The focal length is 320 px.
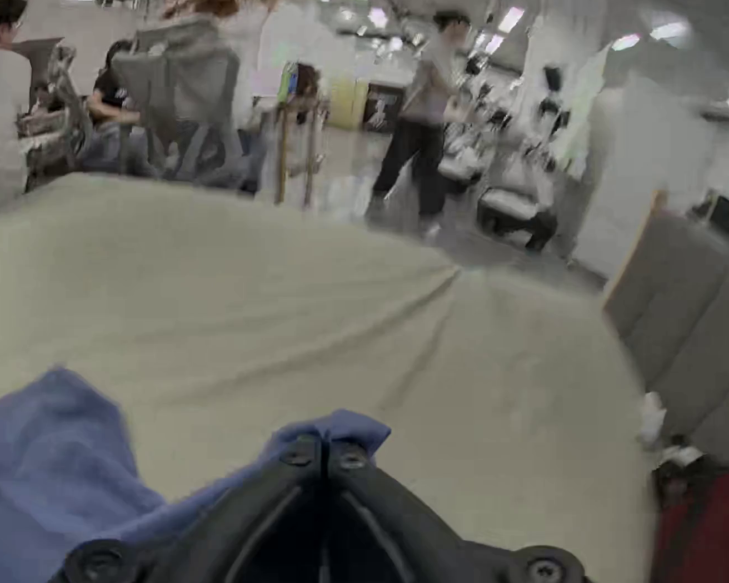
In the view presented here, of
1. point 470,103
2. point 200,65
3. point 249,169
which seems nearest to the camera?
point 200,65

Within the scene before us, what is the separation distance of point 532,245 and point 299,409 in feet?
8.70

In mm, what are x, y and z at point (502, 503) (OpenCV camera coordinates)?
(163, 237, 287)

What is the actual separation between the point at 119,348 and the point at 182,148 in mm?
997

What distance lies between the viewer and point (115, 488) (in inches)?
7.70

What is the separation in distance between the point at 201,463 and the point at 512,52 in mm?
7874

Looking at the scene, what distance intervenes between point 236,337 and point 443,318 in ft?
1.15

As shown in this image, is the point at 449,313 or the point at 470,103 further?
the point at 470,103

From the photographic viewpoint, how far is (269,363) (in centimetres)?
38.5

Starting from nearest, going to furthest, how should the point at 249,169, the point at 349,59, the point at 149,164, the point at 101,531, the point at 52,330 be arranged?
the point at 101,531
the point at 52,330
the point at 149,164
the point at 249,169
the point at 349,59

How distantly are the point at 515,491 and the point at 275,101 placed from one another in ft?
5.40

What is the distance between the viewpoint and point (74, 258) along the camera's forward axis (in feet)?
1.50

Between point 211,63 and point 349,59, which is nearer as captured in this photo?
point 211,63

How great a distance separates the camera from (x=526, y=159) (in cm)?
231.0

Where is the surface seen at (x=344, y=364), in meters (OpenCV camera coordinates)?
(-0.026, 0.098, 0.417)

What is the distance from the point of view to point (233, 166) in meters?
1.17

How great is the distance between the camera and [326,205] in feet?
7.92

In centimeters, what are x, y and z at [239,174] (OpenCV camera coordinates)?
(-52.6, -51.0, 123.0)

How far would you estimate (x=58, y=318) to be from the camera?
330mm

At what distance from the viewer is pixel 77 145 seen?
1.09m

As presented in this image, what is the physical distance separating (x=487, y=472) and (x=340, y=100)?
786.6 centimetres

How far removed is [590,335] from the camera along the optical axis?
62.2 cm
